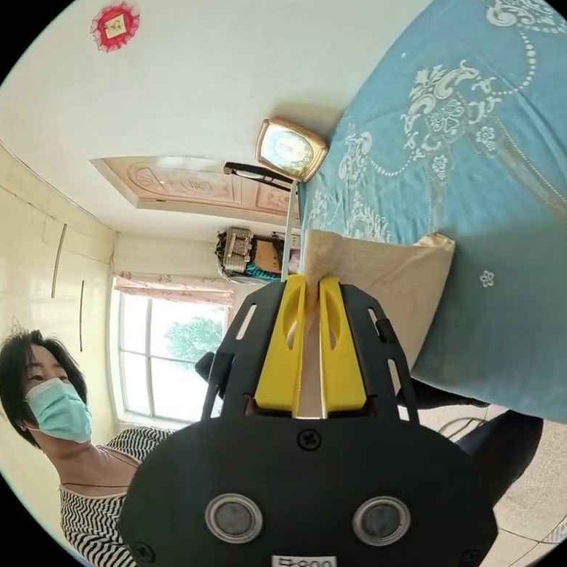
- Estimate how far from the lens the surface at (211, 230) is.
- The depth is 2.62 m.
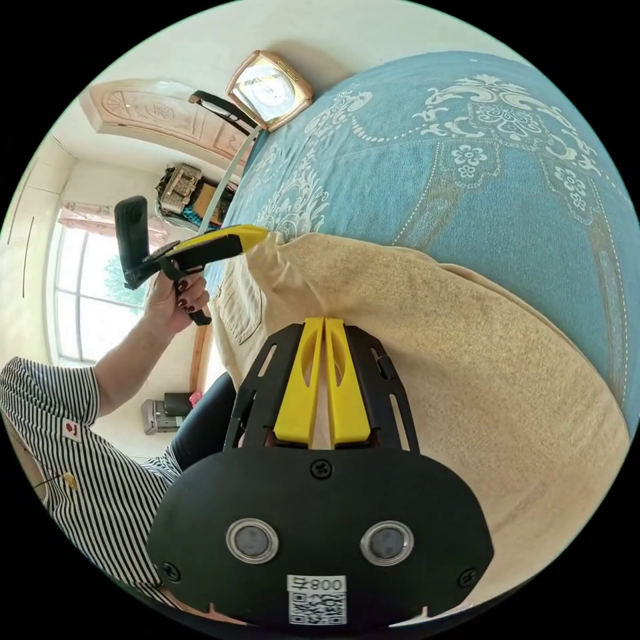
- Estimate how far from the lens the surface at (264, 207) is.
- The depth is 0.40 m.
